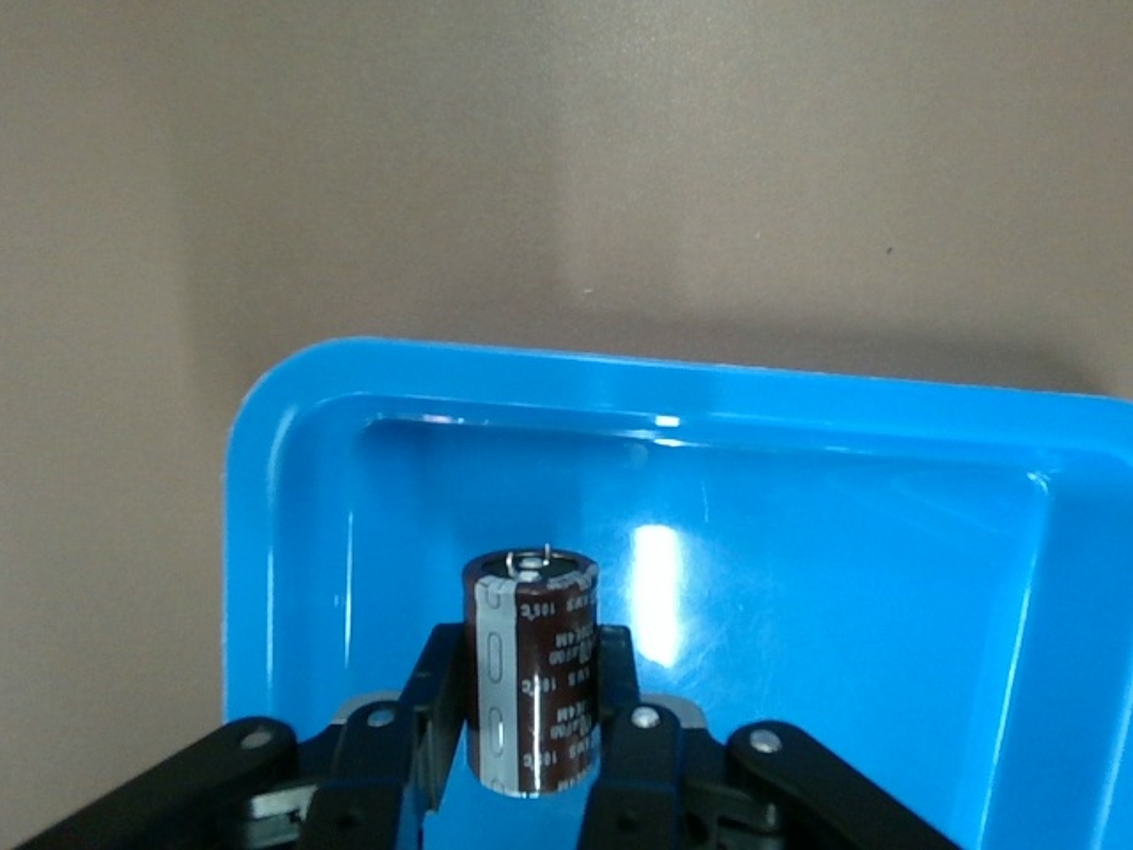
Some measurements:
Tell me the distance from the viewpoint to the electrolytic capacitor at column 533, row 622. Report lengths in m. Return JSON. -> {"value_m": 0.137}
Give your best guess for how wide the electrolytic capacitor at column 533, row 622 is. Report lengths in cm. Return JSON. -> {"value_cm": 2.6}
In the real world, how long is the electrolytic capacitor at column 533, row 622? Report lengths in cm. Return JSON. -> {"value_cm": 5.0}
